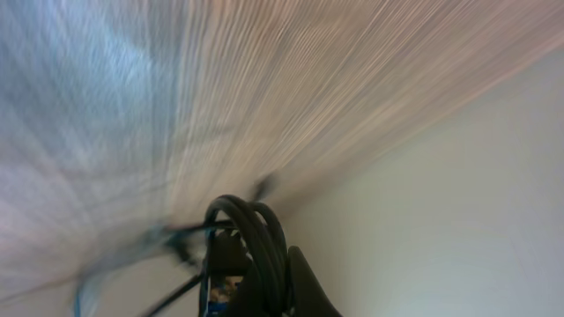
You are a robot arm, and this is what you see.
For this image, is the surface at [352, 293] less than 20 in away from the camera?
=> no
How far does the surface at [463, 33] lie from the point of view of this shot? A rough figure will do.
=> Roughly 22 cm from the viewpoint.
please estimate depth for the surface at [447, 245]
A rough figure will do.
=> Around 46 cm.
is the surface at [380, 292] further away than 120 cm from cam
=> no
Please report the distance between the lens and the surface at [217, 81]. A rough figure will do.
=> The camera is 17 cm from the surface at [217, 81].
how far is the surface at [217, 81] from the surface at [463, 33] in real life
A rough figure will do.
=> About 19 cm.
